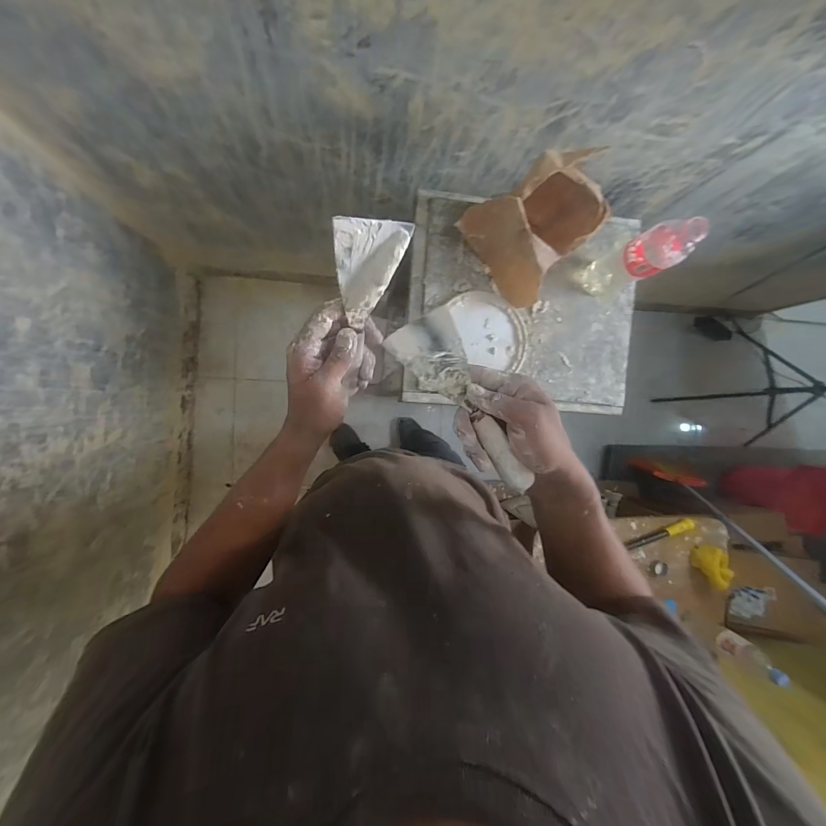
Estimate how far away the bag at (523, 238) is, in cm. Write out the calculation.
Edge pixels: (467, 247), (604, 148)
Real size: about 27.3 cm
Size in pixels = sqrt((604 - 467)^2 + (247 - 148)^2) = 169 px
Focal length: about 370 px
Distance = focal length * real size / size in pixels = 370 * 27.3 / 169 = 59.8 cm
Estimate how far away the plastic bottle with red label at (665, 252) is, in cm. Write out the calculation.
Edge pixels: (622, 264), (709, 226)
Real size: about 13.9 cm
Size in pixels = sqrt((709 - 622)^2 + (264 - 226)^2) = 95 px
Distance = focal length * real size / size in pixels = 370 * 13.9 / 95 = 54.1 cm
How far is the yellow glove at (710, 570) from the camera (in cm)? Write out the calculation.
Edge pixels: (694, 546), (730, 586)
Real size: about 14.8 cm
Size in pixels = sqrt((730 - 694)^2 + (586 - 546)^2) = 54 px
Distance = focal length * real size / size in pixels = 370 * 14.8 / 54 = 101.4 cm
